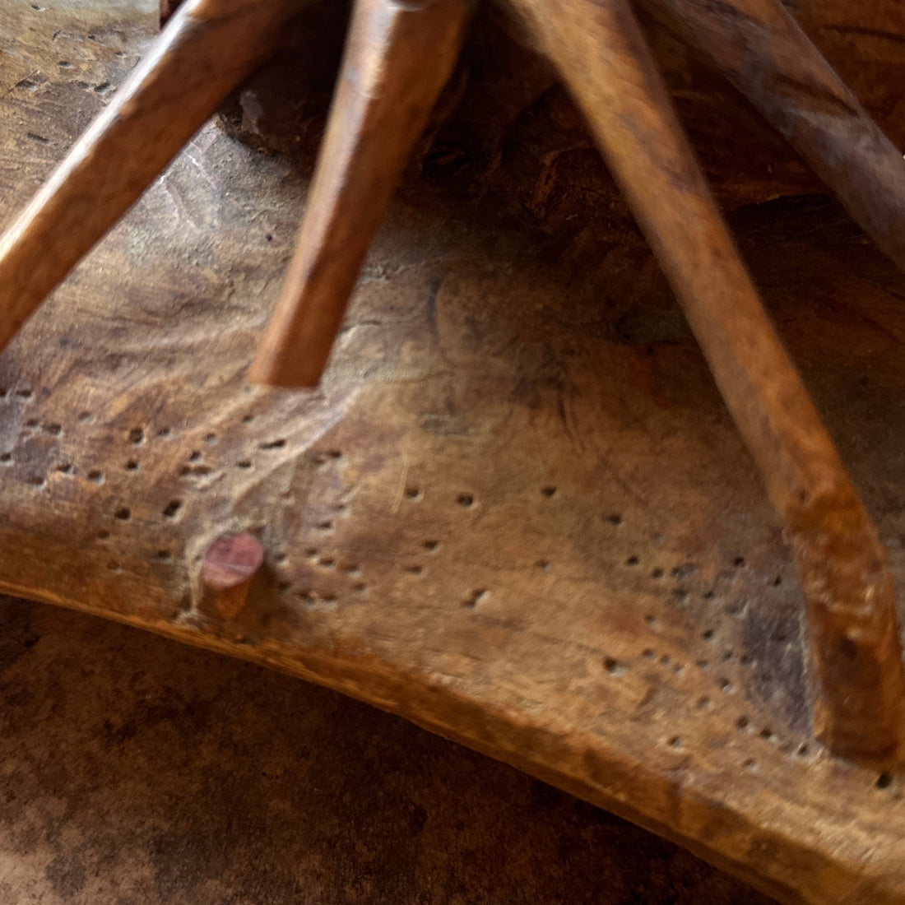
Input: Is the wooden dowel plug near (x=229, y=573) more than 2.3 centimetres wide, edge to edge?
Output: No
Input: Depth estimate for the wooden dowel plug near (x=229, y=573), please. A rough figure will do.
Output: 10 inches
